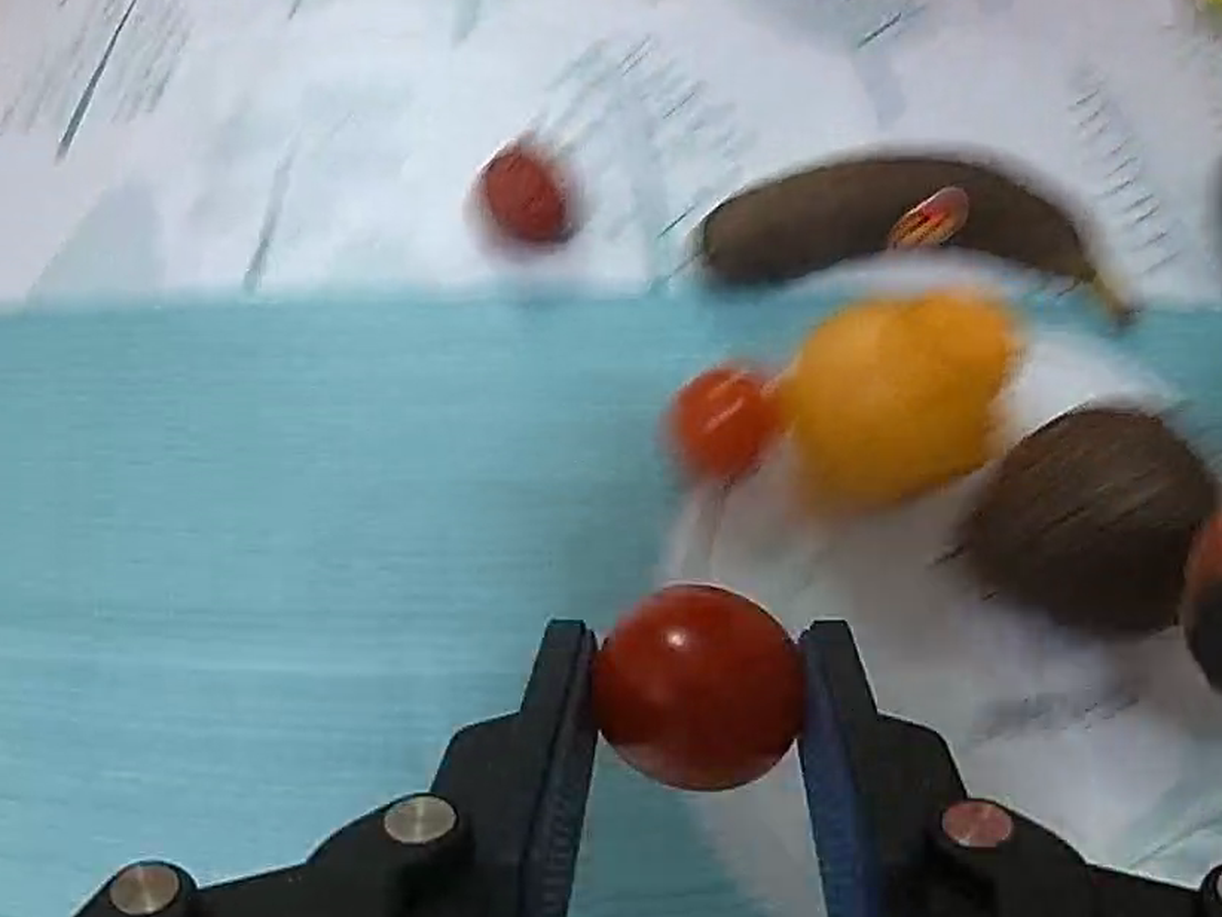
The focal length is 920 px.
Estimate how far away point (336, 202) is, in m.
0.274
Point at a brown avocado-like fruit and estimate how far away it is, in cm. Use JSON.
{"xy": [1090, 522], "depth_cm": 19.3}
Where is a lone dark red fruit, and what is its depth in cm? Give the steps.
Location: (525, 198)
Edges: (483, 219), (567, 177)
Apparent span = √((567 - 483)² + (219 - 177)²) = 94 px
Actual span ≈ 2.7 cm
Distance from the camera = focal length × actual span / apparent span = 920 × 2.7 / 94 = 26.4 cm
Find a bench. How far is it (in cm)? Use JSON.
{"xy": [94, 485], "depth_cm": 21.2}
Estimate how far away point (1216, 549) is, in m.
0.122
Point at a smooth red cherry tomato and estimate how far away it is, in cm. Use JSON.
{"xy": [699, 685], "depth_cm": 10.6}
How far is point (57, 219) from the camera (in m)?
0.259
